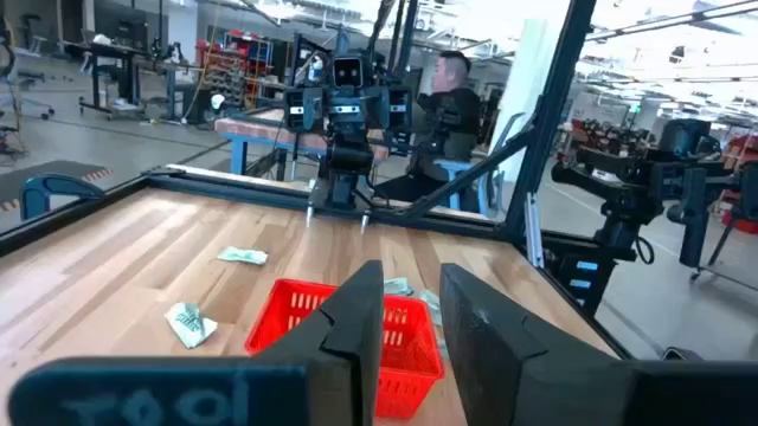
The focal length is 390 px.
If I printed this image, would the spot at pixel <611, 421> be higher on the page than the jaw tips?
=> No.
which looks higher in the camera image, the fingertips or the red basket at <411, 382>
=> The fingertips.
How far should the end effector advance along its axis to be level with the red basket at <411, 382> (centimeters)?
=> 13.7 cm.
